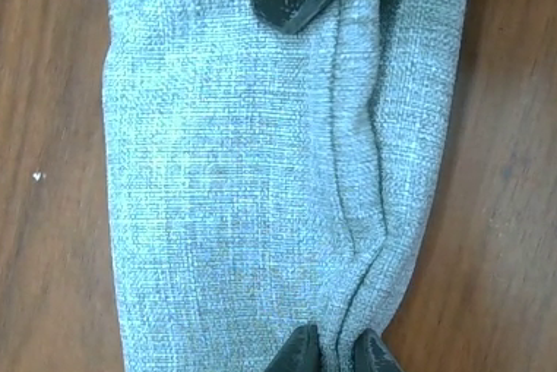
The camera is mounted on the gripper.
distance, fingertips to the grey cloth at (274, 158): 4.9 centimetres.
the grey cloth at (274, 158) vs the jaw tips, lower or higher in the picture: Higher.
